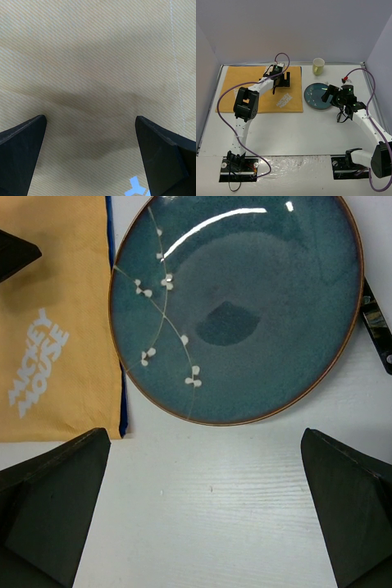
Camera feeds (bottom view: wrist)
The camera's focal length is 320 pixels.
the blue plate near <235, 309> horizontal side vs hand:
right
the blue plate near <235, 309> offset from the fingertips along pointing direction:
147 millimetres
